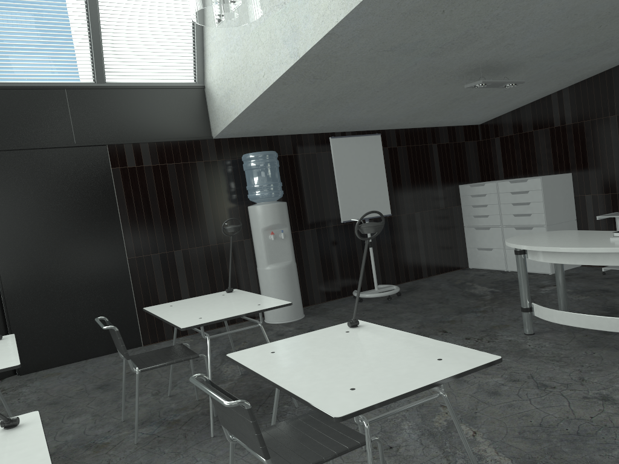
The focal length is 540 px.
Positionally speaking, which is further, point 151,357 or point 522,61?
point 522,61

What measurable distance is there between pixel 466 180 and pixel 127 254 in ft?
15.4

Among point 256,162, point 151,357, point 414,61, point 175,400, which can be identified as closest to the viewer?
point 151,357

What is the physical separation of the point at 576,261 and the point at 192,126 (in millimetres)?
3786

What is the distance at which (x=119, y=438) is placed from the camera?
3.19 m

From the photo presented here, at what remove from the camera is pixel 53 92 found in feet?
16.0

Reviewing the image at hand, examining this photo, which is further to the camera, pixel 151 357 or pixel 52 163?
pixel 52 163

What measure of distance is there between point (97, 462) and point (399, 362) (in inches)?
76.2

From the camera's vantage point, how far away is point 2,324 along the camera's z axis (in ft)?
15.5

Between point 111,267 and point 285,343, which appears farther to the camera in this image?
point 111,267

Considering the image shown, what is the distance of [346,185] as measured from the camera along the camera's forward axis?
6.02 meters

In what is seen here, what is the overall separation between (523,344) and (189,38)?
4216 millimetres

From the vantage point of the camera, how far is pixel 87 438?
10.7 feet

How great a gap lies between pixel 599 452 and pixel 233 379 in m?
2.46

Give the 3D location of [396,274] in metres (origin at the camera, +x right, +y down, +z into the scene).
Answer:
(1.12, 0.55, 6.88)

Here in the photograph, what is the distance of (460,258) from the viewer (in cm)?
745

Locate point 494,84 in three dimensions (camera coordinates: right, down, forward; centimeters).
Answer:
(175, -140, 508)

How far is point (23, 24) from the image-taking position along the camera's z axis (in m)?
4.63

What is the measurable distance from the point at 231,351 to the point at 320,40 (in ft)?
8.87

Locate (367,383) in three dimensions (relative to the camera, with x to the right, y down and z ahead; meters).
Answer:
(0.19, 0.51, 1.78)

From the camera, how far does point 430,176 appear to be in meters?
7.17

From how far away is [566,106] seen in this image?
6508mm

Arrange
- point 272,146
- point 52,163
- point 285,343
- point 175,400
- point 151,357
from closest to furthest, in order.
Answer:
point 285,343, point 151,357, point 175,400, point 52,163, point 272,146
